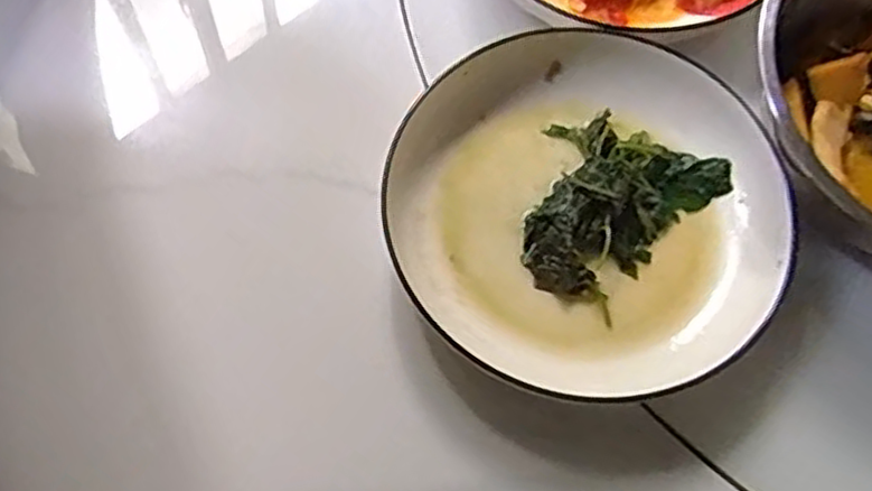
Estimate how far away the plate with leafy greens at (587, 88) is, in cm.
39.6
